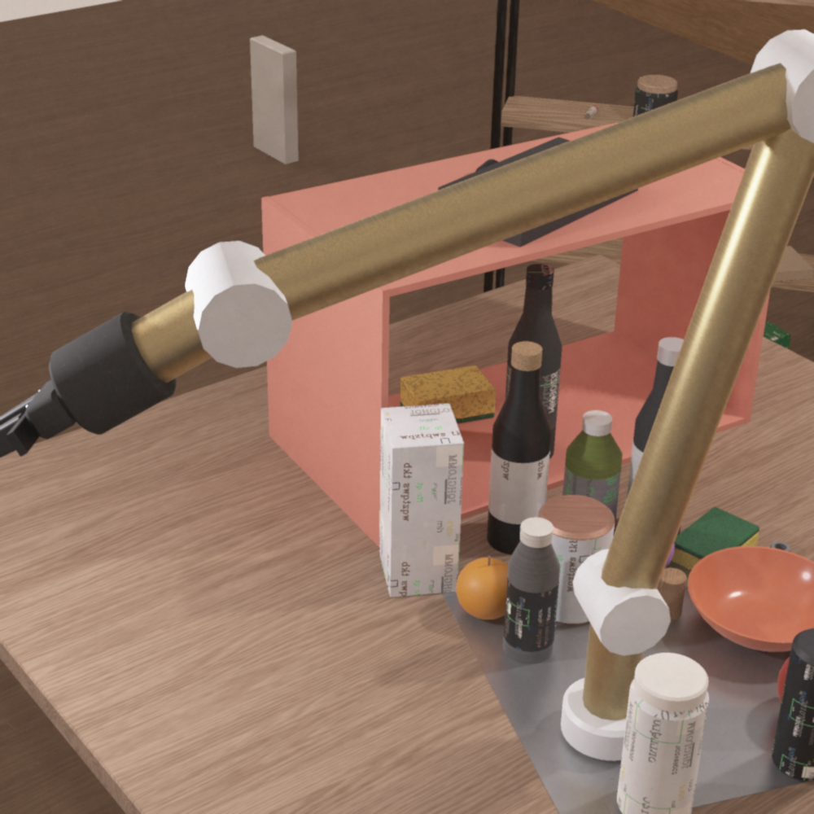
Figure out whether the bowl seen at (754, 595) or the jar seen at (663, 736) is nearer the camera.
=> The nearer one is the jar.
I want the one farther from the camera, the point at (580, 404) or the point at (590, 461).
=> The point at (580, 404) is the farther one.
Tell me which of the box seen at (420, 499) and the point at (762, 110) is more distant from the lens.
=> The farther one is the box seen at (420, 499).
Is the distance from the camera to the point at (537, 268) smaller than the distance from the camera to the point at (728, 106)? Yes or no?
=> No.
